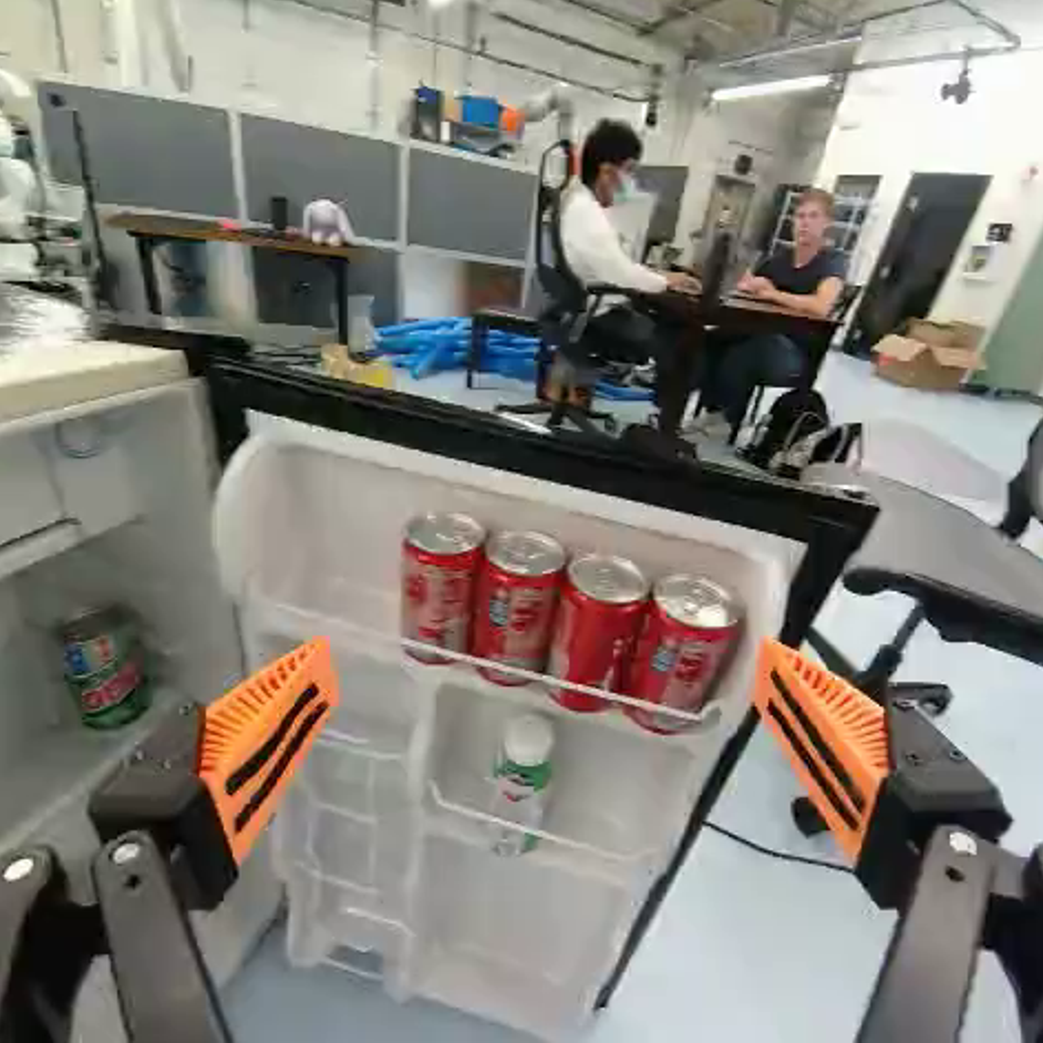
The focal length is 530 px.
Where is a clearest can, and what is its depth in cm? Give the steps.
Pixel: (517, 587)
Endpoints: (503, 663), (528, 533)
Apparent span = sqrt((528 - 503)^2 + (663 - 533)^2) = 132 px
Physical span: about 9.3 cm
Depth = focal length * physical span / apparent span = 530 * 9.3 / 132 = 37.3 cm
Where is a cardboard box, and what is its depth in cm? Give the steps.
Pixel: (926, 355)
Endpoints: (875, 354), (977, 354)
Apparent span = 977 - 875 = 102 px
Physical span: about 105.4 cm
Depth = focal length * physical span / apparent span = 530 * 105.4 / 102 = 547.7 cm
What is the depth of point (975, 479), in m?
3.21
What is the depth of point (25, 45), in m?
4.54
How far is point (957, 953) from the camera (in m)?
0.08
